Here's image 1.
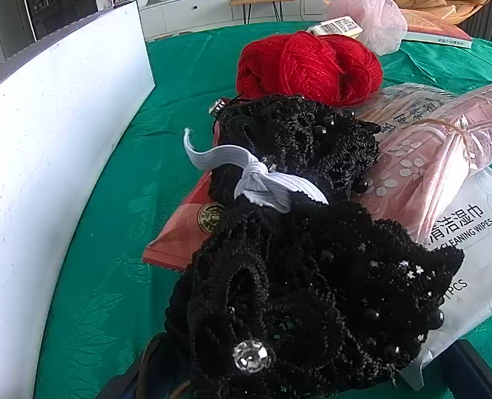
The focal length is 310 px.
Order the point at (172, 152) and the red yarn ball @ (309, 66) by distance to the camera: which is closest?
the red yarn ball @ (309, 66)
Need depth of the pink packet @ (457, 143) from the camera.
110 mm
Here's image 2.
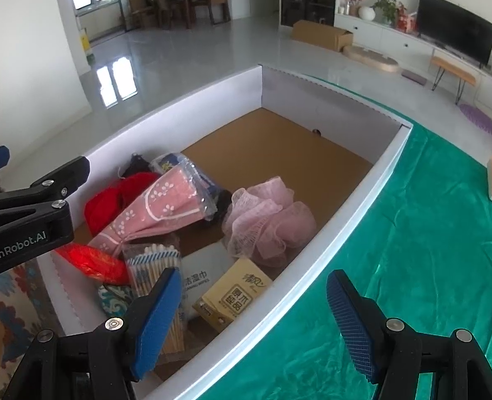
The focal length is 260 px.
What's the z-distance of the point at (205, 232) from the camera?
327 mm
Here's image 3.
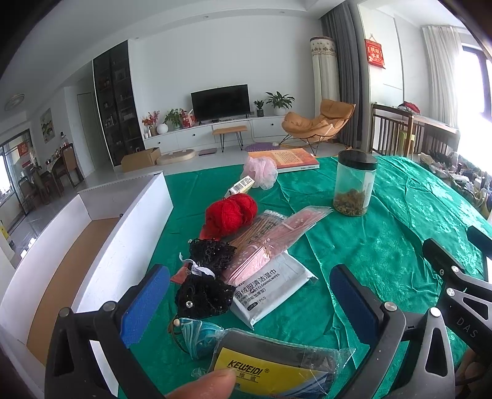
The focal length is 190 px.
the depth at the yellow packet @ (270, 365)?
118 mm
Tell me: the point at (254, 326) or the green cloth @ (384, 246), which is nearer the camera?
the point at (254, 326)
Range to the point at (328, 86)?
2109 mm
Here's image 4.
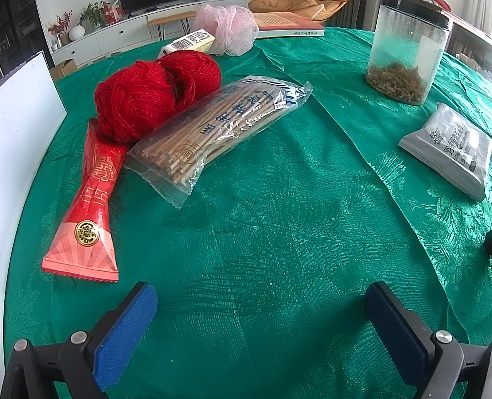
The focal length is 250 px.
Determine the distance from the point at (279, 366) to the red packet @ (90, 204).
127 mm
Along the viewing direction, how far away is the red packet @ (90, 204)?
118 mm
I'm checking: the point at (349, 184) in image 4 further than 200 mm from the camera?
no
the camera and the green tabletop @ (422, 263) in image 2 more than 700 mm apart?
no
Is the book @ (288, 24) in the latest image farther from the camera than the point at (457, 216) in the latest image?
yes
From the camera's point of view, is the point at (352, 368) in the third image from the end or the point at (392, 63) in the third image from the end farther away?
the point at (392, 63) in the third image from the end
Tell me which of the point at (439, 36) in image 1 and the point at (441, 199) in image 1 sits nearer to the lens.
the point at (441, 199) in image 1
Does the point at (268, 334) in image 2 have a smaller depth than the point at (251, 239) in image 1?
no
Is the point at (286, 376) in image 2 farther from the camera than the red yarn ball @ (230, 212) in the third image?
no
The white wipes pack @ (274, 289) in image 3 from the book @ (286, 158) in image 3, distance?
457 mm
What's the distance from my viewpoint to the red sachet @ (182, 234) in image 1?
126 mm
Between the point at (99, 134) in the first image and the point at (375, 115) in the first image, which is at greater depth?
the point at (99, 134) in the first image
